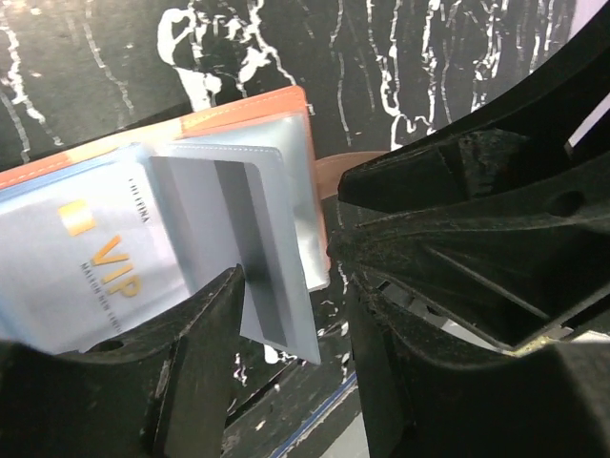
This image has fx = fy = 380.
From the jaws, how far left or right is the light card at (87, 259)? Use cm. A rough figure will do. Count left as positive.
7
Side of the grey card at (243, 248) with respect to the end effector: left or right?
left
